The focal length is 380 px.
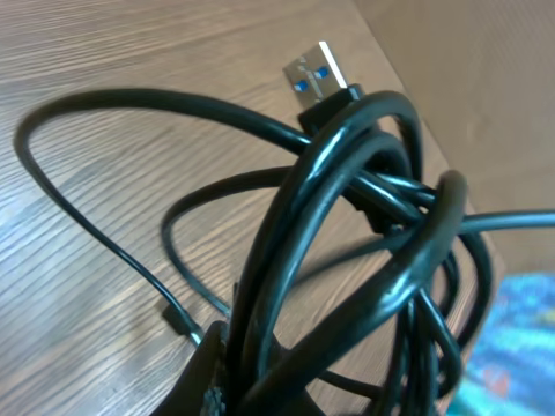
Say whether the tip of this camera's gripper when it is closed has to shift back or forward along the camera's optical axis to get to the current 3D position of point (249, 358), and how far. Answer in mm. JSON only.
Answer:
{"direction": "back", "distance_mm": 19}

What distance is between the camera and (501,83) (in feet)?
2.167

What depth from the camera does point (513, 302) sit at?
0.864 meters

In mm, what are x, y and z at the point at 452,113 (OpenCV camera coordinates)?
(324, -175, 726)

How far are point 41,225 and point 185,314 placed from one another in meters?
0.157

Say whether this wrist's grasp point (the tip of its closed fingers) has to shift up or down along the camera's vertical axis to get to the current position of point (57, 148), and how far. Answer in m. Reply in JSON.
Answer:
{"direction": "up", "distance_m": 0.090}

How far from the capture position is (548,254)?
74.9 centimetres

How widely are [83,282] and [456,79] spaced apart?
68.5cm

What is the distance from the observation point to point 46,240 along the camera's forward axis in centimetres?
31.2

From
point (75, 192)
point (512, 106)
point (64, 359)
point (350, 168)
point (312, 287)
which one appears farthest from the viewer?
point (512, 106)

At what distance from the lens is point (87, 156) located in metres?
0.353

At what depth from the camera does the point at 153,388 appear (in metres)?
0.335

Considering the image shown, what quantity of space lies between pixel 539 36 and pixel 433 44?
153 millimetres

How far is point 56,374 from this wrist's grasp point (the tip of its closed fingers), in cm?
28.2

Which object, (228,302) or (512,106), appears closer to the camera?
(228,302)

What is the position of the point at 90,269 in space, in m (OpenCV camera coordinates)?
(-0.170, 0.056, 0.328)

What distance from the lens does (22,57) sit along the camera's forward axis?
33.8 cm

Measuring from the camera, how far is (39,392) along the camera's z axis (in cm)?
28.2

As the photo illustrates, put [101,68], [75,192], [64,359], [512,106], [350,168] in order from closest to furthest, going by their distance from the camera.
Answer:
[350,168] → [64,359] → [75,192] → [101,68] → [512,106]

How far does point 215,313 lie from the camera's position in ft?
1.288

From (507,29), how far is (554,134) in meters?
0.188

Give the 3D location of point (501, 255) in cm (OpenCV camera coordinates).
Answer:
(45.4, 9.8, 80.2)

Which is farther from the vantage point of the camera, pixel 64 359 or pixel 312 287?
pixel 312 287

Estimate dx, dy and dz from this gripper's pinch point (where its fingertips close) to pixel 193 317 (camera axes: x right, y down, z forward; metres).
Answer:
(-0.077, 0.077, 0.281)

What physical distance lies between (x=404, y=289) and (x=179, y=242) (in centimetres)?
34.5

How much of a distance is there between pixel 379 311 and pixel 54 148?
361 mm

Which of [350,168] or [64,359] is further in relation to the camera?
[64,359]
